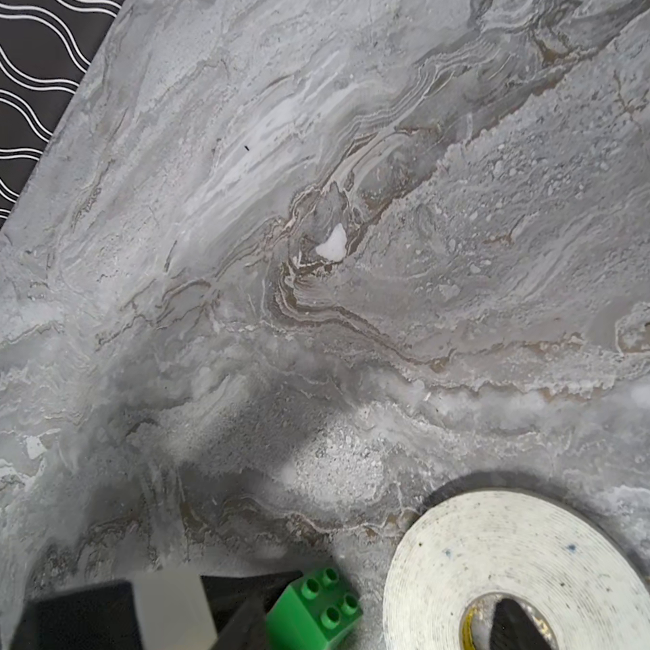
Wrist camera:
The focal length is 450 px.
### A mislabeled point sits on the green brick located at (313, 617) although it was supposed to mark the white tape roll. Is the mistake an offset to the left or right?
Left

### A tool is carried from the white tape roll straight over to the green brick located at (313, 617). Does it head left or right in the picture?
Left

